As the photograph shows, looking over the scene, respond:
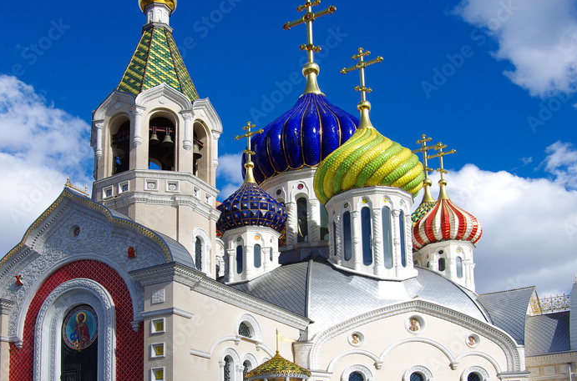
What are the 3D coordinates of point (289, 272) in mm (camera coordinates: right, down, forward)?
(25, 2693, 26299)

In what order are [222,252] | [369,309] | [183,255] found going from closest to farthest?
[183,255], [369,309], [222,252]

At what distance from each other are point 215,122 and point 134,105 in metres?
2.61

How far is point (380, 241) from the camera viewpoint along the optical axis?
27.0 m

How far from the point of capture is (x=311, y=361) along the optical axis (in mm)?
22741

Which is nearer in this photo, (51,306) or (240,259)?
(51,306)

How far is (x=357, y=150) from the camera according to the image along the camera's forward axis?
27.7m

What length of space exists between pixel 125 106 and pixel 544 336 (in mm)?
15209

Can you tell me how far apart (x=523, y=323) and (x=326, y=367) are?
749 cm

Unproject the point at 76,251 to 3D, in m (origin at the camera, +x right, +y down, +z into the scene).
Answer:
(-5.59, 1.61, 20.78)

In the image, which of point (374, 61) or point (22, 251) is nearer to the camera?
point (22, 251)

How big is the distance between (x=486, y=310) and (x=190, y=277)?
520 inches

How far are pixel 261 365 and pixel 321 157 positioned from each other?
14.0 m

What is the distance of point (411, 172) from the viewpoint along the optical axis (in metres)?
28.2

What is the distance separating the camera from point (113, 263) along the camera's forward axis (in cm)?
1982

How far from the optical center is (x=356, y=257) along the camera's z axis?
88.4ft

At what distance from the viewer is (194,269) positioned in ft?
61.6

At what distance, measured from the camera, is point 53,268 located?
2091 centimetres

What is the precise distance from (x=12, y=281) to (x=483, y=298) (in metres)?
16.4

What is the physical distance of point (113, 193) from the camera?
22.2m

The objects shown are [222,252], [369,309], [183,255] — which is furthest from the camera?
[222,252]

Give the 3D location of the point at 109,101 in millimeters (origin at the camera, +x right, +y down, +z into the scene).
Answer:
(-5221, -2614, 23158)

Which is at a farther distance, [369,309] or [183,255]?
[369,309]
